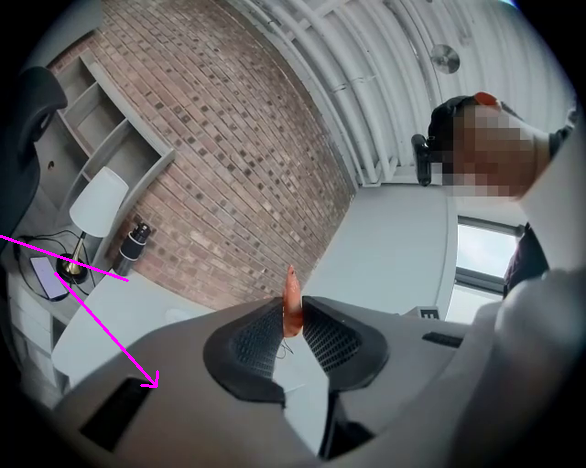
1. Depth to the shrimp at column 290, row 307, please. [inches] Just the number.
4.2
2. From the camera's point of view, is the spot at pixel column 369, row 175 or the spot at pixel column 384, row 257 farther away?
spot at pixel column 369, row 175
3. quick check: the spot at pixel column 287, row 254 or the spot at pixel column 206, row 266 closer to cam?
spot at pixel column 206, row 266
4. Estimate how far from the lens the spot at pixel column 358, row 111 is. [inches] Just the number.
40.0
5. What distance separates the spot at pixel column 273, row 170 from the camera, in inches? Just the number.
34.3
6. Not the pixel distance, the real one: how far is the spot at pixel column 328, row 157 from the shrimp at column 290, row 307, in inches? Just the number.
55.2
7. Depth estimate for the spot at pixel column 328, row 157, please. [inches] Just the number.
47.9
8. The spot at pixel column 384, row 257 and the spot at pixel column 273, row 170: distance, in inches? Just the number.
45.8
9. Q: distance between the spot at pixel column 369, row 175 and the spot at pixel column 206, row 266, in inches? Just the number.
65.0
